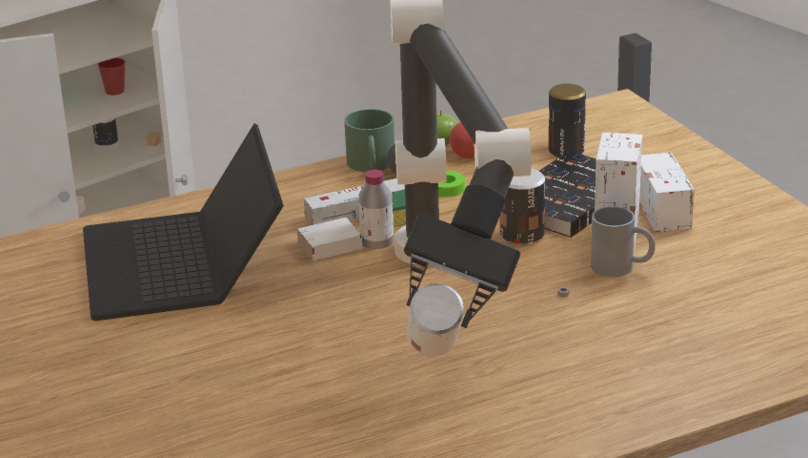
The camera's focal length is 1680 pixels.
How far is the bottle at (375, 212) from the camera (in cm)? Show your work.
Actual size ≈ 13.2 cm
Opposite edges: (374, 170), (377, 248)
Size in pixels = √((377 - 374)² + (248 - 170)²) = 78 px
Distance from the camera = focal length · actual size / size in pixels = 1680 · 13.2 / 78 = 284.3 cm
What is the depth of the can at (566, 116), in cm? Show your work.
Actual size ≈ 12.2 cm
Opposite edges: (566, 152), (567, 84)
Size in pixels = √((567 - 566)² + (152 - 84)²) = 68 px
Distance from the camera = focal length · actual size / size in pixels = 1680 · 12.2 / 68 = 301.4 cm
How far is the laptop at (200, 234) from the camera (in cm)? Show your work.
Actual size ≈ 34.6 cm
Opposite edges: (89, 303), (277, 188)
Size in pixels = √((277 - 89)² + (303 - 188)²) = 220 px
Distance from the camera = focal length · actual size / size in pixels = 1680 · 34.6 / 220 = 264.2 cm
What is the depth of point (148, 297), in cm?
263.2
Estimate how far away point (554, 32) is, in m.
5.981
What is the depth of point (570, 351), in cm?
248.1
